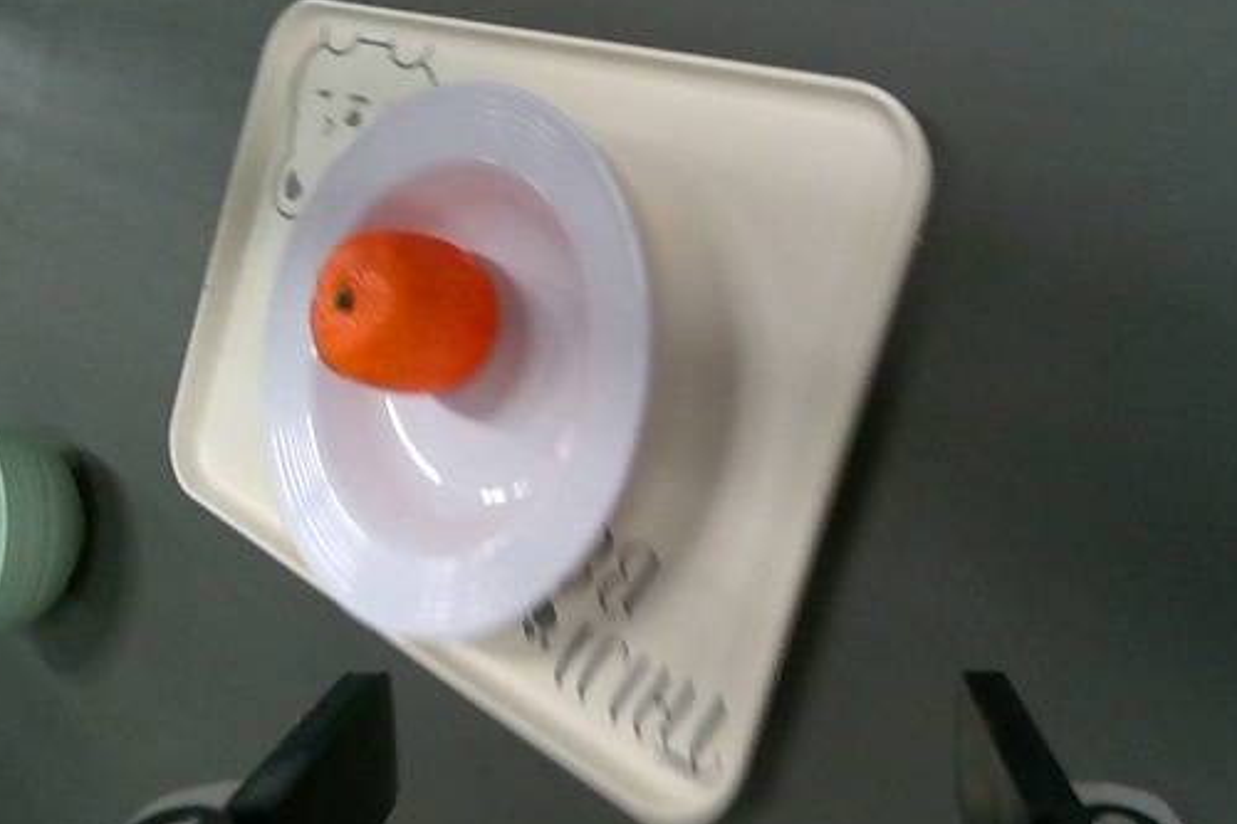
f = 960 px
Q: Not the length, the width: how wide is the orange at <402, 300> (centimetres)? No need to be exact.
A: 7
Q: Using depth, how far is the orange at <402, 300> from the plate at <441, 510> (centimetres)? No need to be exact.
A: 9
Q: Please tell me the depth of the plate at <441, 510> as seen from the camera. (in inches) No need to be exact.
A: 15
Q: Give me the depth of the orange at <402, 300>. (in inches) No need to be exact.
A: 14
